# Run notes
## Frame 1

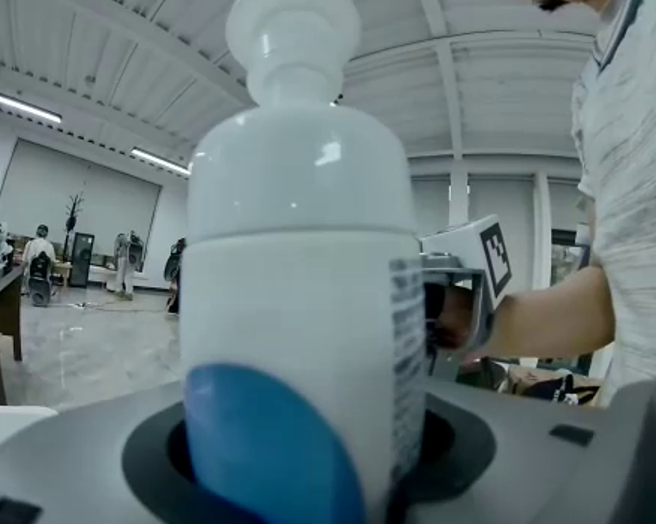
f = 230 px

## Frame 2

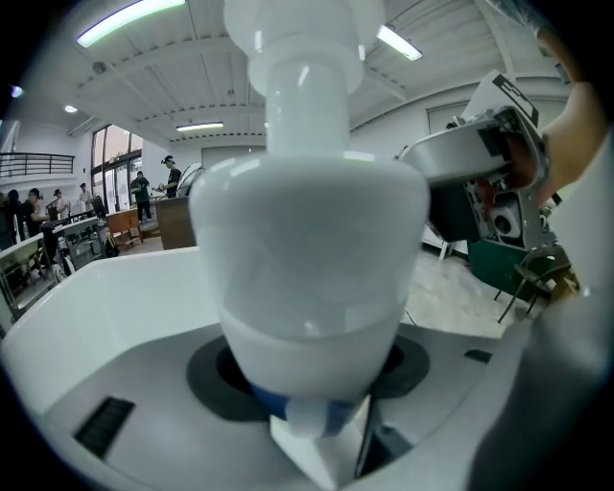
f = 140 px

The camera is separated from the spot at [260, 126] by 3.6 m.
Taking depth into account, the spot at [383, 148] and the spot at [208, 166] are 5.3 m apart.
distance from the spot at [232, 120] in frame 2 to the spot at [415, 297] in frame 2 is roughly 5.2 m
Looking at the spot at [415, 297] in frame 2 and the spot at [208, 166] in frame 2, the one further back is the spot at [208, 166] in frame 2.
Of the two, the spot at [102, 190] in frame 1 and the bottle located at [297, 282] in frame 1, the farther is the spot at [102, 190] in frame 1.
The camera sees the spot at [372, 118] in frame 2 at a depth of 2.6 m.
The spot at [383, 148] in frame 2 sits 2.8 m from the camera.
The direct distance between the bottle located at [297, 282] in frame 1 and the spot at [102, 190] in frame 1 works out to 5.9 m.
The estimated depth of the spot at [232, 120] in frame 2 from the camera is 3.0 m.
